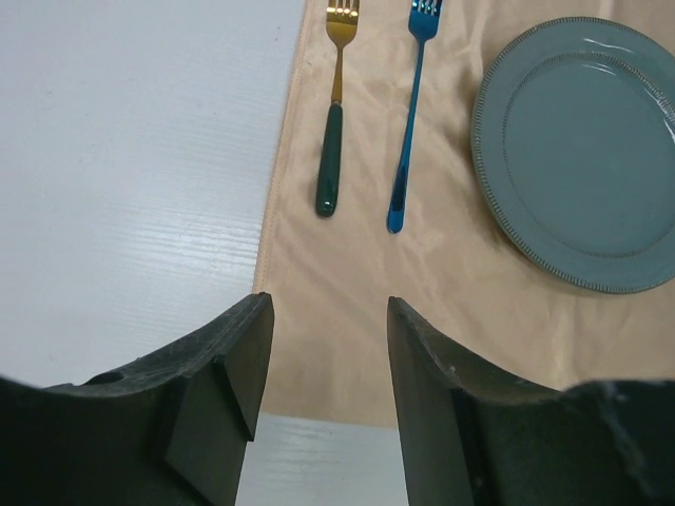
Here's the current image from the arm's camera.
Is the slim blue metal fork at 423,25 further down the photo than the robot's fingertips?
No.
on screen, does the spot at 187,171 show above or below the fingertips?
In the image, the spot at 187,171 is above the fingertips.
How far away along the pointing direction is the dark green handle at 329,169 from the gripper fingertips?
Approximately 14.6 centimetres.
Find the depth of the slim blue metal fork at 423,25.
Around 31.8 centimetres.
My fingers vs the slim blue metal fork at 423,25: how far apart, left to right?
Probably 6.4 centimetres right.
